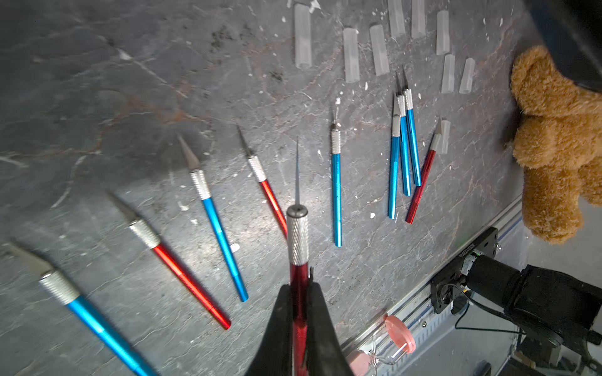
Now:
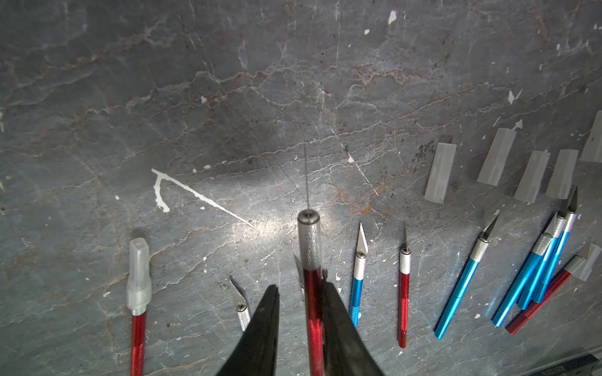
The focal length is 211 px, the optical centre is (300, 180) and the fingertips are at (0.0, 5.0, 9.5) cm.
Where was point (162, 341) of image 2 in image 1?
out of view
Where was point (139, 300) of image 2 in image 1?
out of view
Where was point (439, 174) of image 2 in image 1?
[252, 64]
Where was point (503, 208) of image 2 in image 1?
[342, 96]
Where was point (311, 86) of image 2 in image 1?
out of view
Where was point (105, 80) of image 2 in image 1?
out of view
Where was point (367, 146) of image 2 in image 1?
[140, 37]
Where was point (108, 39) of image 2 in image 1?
out of view
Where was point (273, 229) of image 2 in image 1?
[50, 160]
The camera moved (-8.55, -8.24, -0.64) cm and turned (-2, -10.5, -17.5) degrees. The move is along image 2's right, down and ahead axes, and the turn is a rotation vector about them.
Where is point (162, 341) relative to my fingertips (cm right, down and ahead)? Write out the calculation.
Same point in image 1: out of view, so can't triangulate
Depth ~ 15.4 cm
Right of the camera ~ -10.1 cm
Down from the camera ~ 11.1 cm
From the fingertips = (right, down, depth) - fingertips = (-10.1, 11.1, 15.4) - (0.0, 5.0, 9.5) = (-10.1, 6.1, 5.9) cm
If I closed now, would that point be between the fingertips? no
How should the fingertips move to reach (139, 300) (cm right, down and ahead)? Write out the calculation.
Same point in image 1: out of view, so can't triangulate
Depth ~ 12.6 cm
Right of the camera ~ -9.6 cm
Down from the camera ~ 6.8 cm
From the fingertips = (right, down, depth) - fingertips = (-9.6, 6.8, 12.6) - (0.0, 5.0, 9.5) = (-9.6, 1.8, 3.1) cm
If I closed now, would that point be between the fingertips? no
